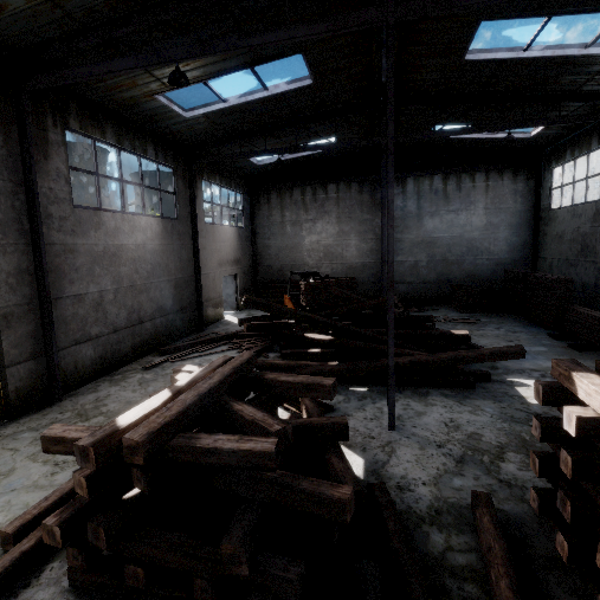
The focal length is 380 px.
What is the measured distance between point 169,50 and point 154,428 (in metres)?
7.20

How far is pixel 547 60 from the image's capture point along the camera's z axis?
1079 cm

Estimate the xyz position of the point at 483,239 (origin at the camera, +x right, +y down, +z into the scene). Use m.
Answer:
(10.02, -3.35, 21.57)

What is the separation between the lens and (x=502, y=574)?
3861 millimetres

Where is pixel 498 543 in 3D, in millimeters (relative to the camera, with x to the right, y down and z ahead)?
(2124, 2626, 4247)

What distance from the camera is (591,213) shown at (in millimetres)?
15886

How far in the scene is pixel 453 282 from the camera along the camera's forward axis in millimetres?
22163

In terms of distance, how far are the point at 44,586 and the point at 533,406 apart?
8.84m

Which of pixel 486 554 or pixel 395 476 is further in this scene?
pixel 395 476

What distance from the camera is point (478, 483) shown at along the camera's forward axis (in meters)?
5.71

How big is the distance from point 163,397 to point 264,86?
1055 centimetres

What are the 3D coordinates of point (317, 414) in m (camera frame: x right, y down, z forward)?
(0.25, 1.79, 5.98)

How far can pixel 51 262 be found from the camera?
8959 millimetres

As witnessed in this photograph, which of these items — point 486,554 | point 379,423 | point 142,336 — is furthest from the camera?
point 142,336

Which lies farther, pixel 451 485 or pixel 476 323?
pixel 476 323

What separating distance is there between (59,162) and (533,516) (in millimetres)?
11769

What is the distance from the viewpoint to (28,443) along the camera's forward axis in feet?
22.9

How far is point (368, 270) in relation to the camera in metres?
23.0

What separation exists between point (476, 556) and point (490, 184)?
68.1ft

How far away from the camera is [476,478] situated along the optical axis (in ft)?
19.1

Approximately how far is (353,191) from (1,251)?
18351 millimetres

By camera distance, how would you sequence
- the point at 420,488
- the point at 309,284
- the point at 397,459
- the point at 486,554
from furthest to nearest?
the point at 309,284
the point at 397,459
the point at 420,488
the point at 486,554

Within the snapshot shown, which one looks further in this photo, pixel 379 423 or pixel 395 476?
pixel 379 423
